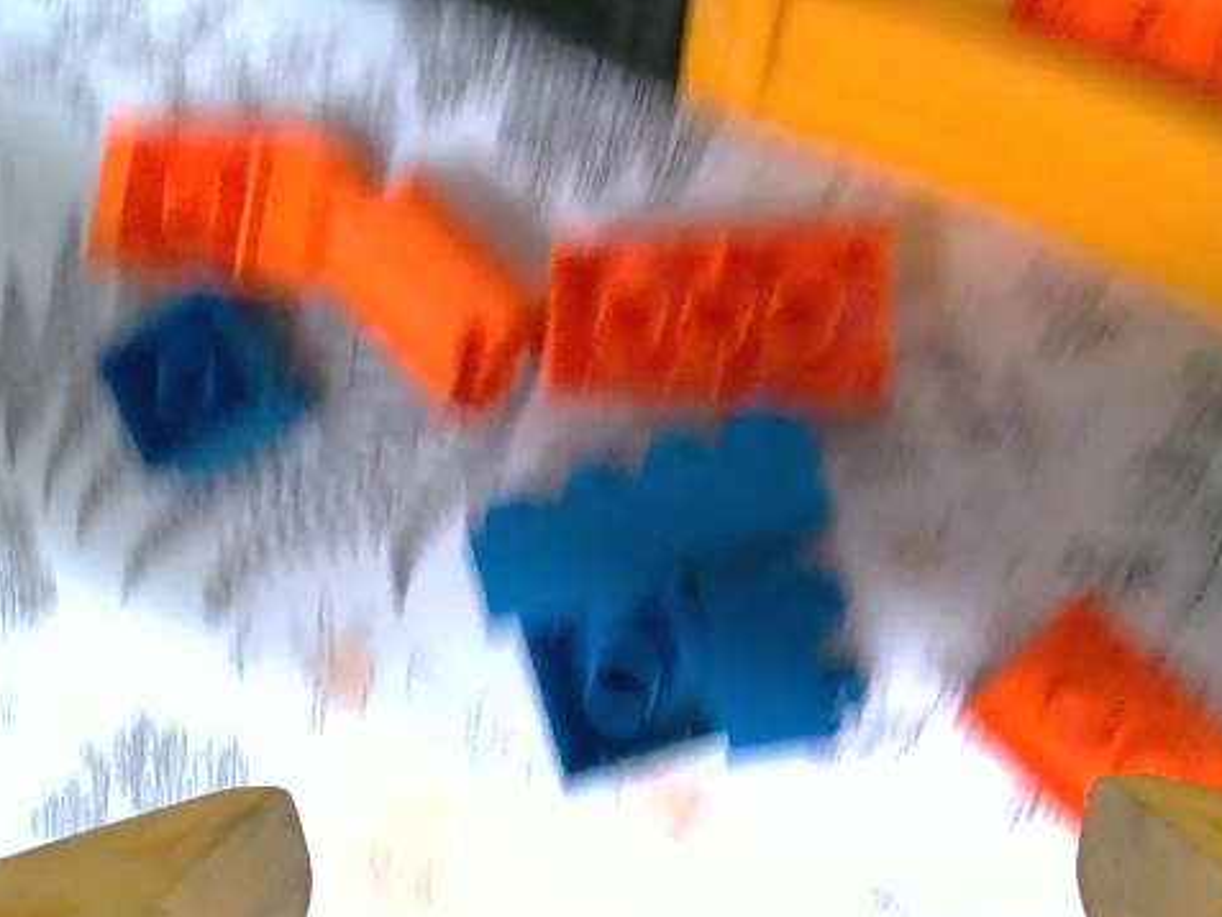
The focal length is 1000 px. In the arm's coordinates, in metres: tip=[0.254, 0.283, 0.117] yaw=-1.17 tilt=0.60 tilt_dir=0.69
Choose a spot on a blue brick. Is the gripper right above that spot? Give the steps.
Blue brick: at (203, 385)
Where the gripper would land: (774, 722)
Error right in the image ≈ -0.115 m
Error up in the image ≈ 0.064 m
Image right, in the arm's axes = (cos(yaw), sin(yaw)) = (cos(-1.17), sin(-1.17)) = (0.390, -0.921)
Image up, in the arm's axes = (-sin(yaw), cos(yaw)) = (0.921, 0.390)
Move = error right × image right + error up × image up = -0.115 × (0.390, -0.921) + 0.064 × (0.921, 0.390) = (0.014, 0.131) m
Goal = tip + move = (0.254, 0.283) + (0.014, 0.131) = (0.268, 0.414) m
Distance to move = √(0.014² + 0.131²) = 0.132 m
Lined up (within 0.02 m)? 0.132 ≥ 0.02, so no
